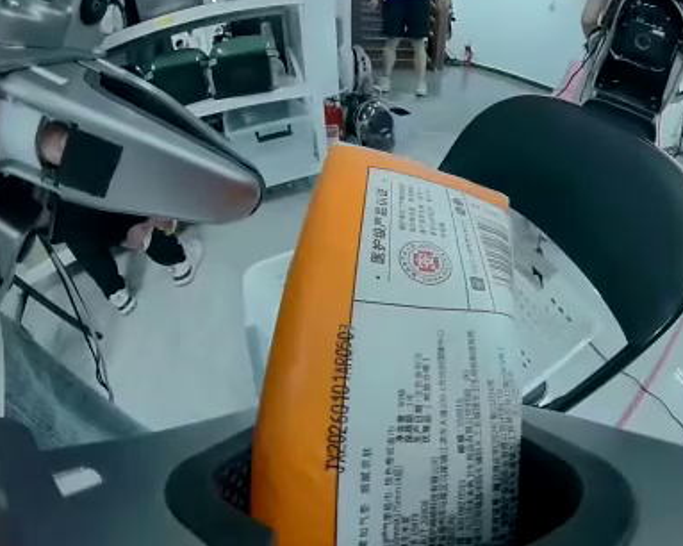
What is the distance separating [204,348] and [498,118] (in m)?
1.134

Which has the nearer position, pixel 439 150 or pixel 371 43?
pixel 439 150

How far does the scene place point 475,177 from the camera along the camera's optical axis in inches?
15.83

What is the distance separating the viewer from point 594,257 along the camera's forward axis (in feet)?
0.793

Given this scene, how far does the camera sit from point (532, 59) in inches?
107.74

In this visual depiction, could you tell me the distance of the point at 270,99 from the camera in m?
1.106

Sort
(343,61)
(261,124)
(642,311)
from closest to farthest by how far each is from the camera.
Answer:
(642,311)
(261,124)
(343,61)

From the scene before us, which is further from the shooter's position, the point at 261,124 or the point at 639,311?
the point at 261,124

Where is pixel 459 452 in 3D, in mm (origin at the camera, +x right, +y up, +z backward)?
(25, -41, -51)

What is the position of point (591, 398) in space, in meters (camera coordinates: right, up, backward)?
(0.825, -0.445, -0.628)

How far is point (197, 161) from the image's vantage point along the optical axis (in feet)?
0.322

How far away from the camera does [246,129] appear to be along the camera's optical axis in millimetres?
1162

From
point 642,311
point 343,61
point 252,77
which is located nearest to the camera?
point 642,311

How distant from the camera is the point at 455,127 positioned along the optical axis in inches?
81.98

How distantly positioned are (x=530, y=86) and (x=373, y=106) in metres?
3.415

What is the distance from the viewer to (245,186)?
11.2 cm

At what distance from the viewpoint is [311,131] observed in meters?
1.293

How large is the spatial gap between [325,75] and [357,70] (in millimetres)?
658

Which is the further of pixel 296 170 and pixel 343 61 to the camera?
pixel 343 61

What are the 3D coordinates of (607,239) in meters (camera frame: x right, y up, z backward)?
(0.312, 0.039, -0.225)

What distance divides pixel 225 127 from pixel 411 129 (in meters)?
1.524

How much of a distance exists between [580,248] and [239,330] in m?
1.060

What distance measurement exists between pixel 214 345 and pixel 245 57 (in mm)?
1142
